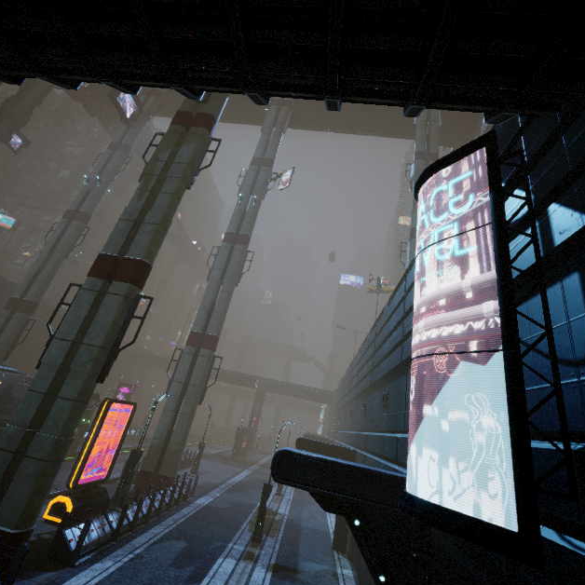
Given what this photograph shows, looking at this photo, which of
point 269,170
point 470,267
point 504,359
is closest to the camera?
point 504,359

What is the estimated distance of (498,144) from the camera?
20.1 ft

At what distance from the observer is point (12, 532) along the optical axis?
8442 mm

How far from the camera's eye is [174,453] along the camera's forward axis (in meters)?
18.7

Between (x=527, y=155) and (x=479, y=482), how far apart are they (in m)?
5.54

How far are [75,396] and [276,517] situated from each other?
51.6 feet

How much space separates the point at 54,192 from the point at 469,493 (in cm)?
6984

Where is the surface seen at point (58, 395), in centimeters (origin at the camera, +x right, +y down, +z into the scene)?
(-784, 344, 1001)

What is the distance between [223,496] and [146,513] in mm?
8638

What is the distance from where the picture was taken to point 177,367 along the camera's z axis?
69.8ft

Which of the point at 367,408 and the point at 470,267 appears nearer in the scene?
the point at 470,267

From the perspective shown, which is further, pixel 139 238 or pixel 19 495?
pixel 139 238

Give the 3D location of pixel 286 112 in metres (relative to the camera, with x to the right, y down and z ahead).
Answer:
(-0.65, -19.28, 31.74)

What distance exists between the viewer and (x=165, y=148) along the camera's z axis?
14.7 m

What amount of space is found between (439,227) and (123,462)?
115 ft

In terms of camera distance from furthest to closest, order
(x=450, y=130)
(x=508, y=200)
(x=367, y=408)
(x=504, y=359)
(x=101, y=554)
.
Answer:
(x=450, y=130)
(x=367, y=408)
(x=101, y=554)
(x=508, y=200)
(x=504, y=359)

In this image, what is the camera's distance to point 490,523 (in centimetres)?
350

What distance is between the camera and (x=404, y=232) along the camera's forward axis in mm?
69396

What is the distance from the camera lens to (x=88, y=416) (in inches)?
1005

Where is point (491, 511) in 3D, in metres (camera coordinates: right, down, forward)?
(3.00, 3.31, 4.51)

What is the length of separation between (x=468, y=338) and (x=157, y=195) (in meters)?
14.0

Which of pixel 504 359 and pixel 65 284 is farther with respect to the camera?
pixel 65 284

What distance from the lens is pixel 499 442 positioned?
15.2 feet
